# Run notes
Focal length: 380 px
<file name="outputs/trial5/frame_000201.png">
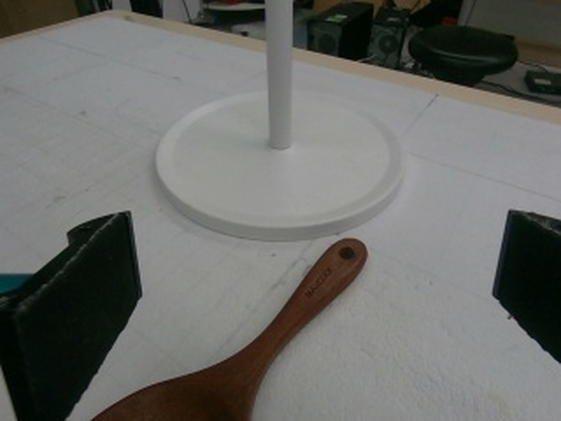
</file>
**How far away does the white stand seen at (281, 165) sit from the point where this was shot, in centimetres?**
29.4 cm.

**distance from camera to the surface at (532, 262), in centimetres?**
7.8 cm.

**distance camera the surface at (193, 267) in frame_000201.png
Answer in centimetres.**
23.4 cm.

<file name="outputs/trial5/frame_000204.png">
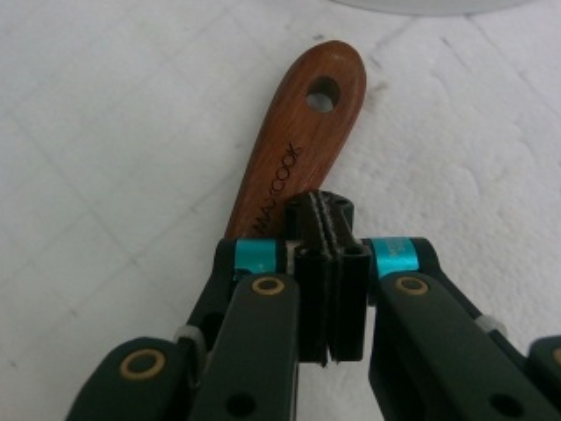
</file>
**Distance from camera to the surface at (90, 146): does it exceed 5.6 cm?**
Yep.

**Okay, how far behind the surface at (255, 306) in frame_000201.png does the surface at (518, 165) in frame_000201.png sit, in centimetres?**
10.1 cm.

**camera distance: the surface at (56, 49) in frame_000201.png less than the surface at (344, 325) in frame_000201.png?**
Nope.

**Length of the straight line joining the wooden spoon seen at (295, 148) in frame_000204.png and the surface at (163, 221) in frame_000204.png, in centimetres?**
4.7 cm.

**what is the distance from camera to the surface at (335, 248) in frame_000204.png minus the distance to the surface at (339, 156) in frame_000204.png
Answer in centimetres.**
-3.7 cm.

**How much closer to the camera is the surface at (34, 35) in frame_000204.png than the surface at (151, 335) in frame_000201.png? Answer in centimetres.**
8.6 cm.

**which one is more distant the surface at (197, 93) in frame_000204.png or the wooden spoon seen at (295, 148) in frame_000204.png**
The surface at (197, 93) in frame_000204.png.

